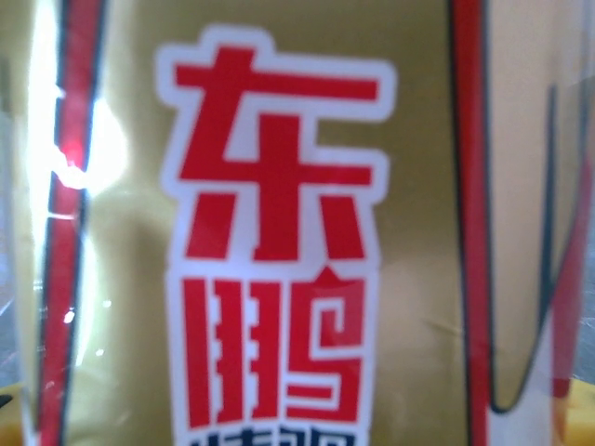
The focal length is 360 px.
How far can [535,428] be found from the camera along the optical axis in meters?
0.060

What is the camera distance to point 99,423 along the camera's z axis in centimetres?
5.9
